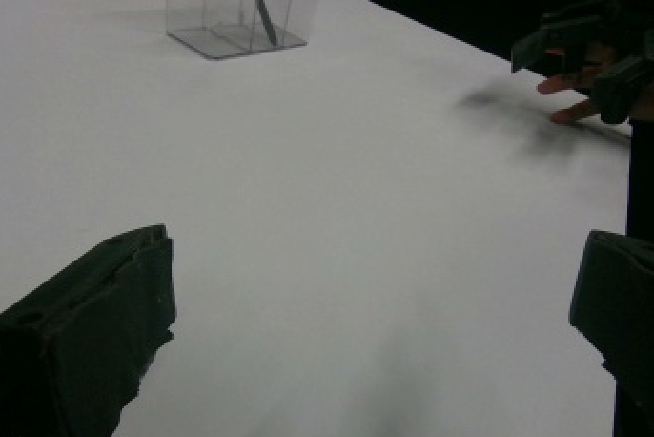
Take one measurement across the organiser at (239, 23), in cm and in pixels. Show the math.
Actual span ≈ 13.3 cm
Opposite edges: (166, 29), (309, 29)
Apparent span = 309 - 166 = 143 px
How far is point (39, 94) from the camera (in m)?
0.235
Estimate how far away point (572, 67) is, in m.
0.399
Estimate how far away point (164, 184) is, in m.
0.206
